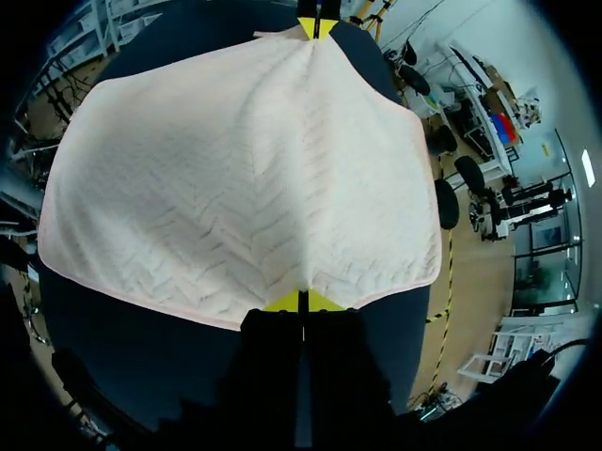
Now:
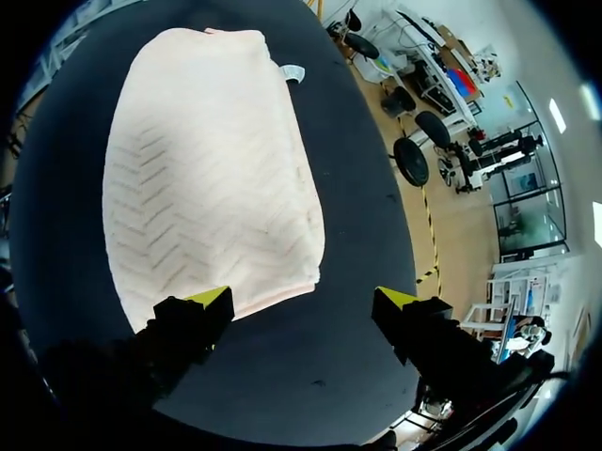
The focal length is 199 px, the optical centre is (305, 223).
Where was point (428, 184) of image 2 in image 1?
[456, 228]
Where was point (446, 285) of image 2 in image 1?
[452, 329]
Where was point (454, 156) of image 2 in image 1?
[486, 202]
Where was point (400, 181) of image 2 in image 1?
hidden
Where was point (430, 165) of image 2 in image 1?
[461, 209]
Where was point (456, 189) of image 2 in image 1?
[482, 236]
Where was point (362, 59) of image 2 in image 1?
[413, 93]
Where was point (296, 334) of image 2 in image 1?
hidden
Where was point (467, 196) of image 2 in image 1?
[491, 245]
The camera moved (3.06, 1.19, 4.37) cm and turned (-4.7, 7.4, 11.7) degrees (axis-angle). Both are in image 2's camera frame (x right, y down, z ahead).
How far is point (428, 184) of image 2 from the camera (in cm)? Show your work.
Same point in image 1: (456, 228)
Lens distortion: too large to triangulate
Depth ≈ 162.1 cm
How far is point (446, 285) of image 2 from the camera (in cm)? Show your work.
Same point in image 1: (452, 329)
Lens distortion: too large to triangulate
Depth ≈ 152.2 cm
